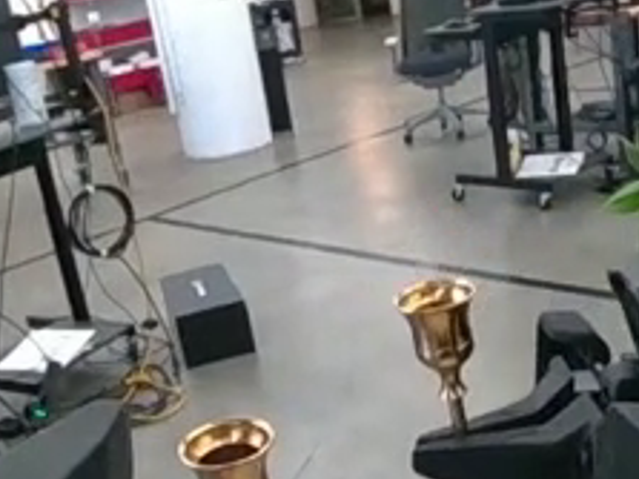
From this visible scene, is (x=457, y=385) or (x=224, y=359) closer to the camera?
(x=457, y=385)

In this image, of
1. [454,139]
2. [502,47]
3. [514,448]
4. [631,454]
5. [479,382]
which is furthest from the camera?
[454,139]

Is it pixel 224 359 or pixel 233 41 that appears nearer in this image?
pixel 224 359

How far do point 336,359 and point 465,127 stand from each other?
302.4cm

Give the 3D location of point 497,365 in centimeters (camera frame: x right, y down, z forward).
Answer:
(57.4, 41.2, 302.7)

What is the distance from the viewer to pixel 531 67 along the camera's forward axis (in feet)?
15.471

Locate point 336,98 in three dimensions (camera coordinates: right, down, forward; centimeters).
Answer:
(11.0, -95.5, 641.3)

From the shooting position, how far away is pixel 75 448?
8.9cm

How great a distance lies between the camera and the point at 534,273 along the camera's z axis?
3.727 metres

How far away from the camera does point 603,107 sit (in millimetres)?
4909

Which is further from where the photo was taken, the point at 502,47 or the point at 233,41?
the point at 233,41

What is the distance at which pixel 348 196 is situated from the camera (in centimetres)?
525.8

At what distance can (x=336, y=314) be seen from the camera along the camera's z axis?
3.714m

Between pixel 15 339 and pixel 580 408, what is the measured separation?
11.591 ft

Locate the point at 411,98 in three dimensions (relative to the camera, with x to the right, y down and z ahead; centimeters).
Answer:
(60.4, -93.2, 626.9)

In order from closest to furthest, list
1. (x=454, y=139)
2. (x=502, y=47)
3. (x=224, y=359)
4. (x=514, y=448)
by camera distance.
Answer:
1. (x=514, y=448)
2. (x=224, y=359)
3. (x=502, y=47)
4. (x=454, y=139)

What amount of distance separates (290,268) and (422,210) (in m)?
0.885

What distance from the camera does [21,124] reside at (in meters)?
3.274

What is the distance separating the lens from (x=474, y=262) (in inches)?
155.53

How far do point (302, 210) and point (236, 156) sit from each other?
1.294m

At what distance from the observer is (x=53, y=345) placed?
135.19 inches

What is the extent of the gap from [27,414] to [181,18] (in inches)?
134.12

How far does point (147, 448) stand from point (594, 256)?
196.1 cm
